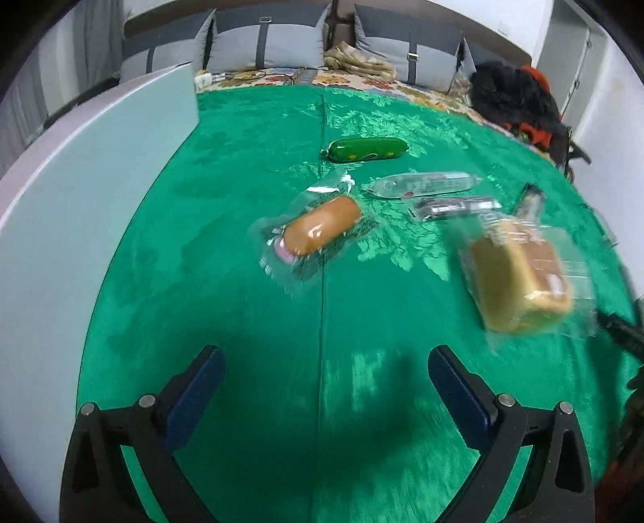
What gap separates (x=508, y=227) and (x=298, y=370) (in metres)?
0.162

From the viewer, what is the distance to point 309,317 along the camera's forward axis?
13.8cm

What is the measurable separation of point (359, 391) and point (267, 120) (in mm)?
330

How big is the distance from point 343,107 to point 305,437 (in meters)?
0.418

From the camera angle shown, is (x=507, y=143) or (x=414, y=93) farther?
(x=414, y=93)

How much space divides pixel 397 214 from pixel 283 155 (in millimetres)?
129

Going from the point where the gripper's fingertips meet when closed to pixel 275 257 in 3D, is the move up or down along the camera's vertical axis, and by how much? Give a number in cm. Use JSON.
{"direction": "up", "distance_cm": 4.7}

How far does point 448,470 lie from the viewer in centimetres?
9.2

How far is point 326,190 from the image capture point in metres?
0.171

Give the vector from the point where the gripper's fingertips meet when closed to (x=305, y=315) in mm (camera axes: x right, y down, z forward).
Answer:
(-11, -13, 7)

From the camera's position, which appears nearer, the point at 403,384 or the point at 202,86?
the point at 403,384

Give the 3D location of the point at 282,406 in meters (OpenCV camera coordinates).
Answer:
(-0.021, 0.064, 0.110)

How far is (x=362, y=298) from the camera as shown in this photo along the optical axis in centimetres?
14.8

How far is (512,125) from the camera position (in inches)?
29.16

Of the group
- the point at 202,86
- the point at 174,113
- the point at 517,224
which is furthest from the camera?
the point at 202,86

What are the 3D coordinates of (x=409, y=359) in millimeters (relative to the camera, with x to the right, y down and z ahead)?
(47, 47, 129)

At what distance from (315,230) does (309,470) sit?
13.5 cm

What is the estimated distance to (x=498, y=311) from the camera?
0.127 m

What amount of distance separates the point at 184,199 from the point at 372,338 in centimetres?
18.6

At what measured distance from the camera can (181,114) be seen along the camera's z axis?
215 mm

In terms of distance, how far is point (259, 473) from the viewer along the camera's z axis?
3.48 inches

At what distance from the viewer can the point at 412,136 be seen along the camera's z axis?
0.974 feet

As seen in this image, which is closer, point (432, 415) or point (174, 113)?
point (432, 415)

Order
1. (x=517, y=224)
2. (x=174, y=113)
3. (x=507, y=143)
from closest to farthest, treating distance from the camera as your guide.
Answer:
(x=517, y=224) → (x=174, y=113) → (x=507, y=143)

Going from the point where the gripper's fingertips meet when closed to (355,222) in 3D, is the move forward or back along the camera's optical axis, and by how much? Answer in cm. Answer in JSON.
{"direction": "forward", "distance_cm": 4.0}

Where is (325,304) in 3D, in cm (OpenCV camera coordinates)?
(0.0, 1.6, 14.3)

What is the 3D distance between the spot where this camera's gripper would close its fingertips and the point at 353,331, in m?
0.017
